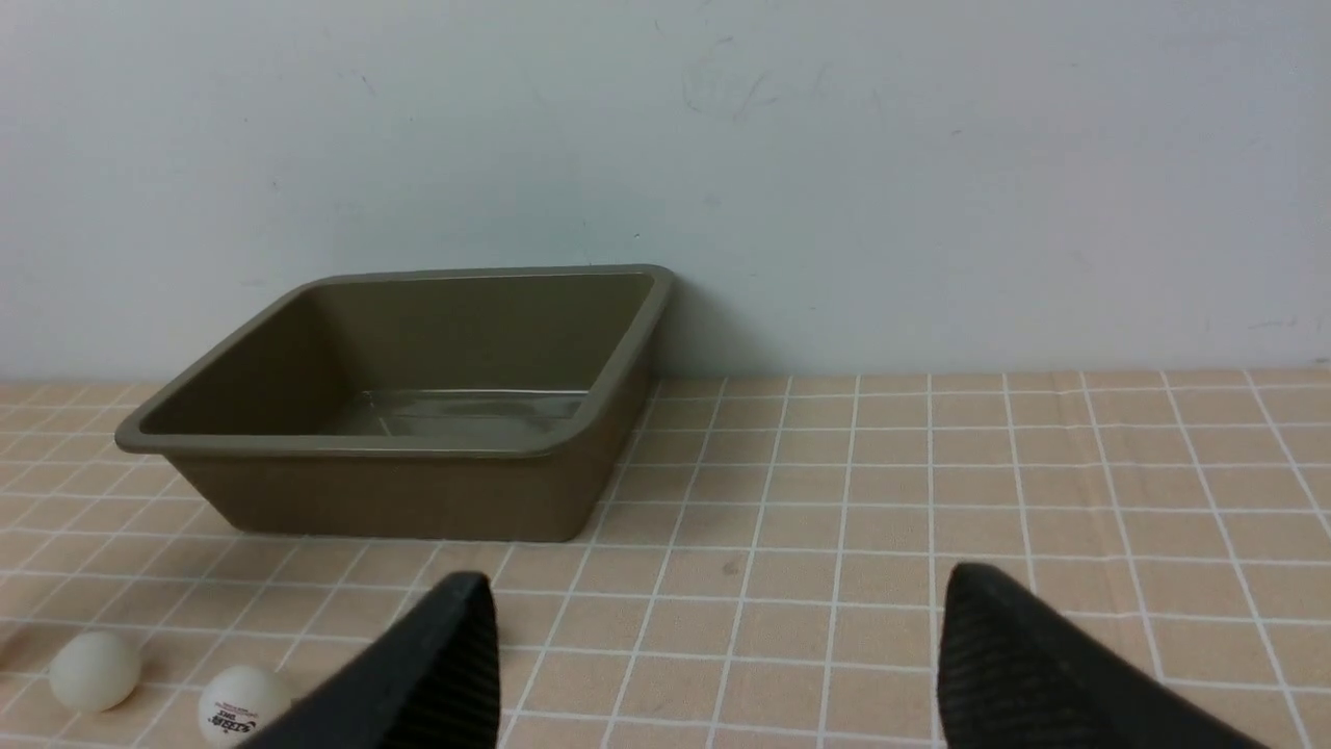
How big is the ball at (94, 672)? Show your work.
Actual span ≈ 4.1 cm
Opposite edges: (66, 644), (122, 700)
Apparent span = sqrt((122 - 66)^2 + (700 - 644)^2) = 79 px
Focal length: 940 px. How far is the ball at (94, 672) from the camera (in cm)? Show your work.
Depth = focal length * actual span / apparent span = 940 * 4.1 / 79 = 48.8 cm
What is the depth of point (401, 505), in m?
0.557
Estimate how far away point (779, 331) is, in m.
0.676
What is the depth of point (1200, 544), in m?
0.480
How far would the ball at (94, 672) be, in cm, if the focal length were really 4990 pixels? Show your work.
Depth = focal length * actual span / apparent span = 4990 * 4.1 / 79 = 259.0 cm
